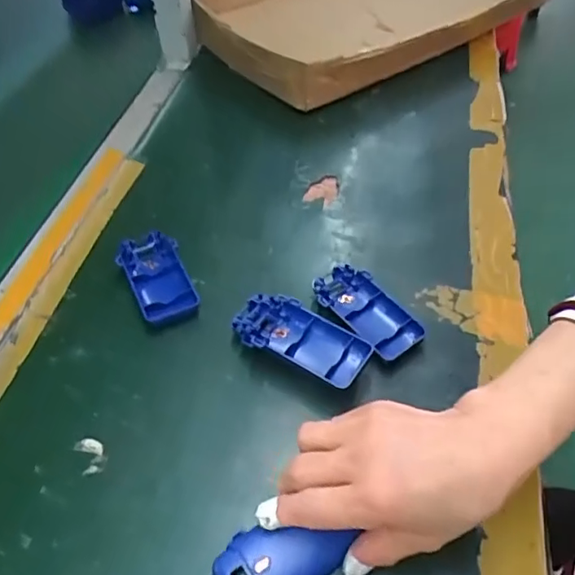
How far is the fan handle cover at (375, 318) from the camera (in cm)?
42.3
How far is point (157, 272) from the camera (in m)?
0.435
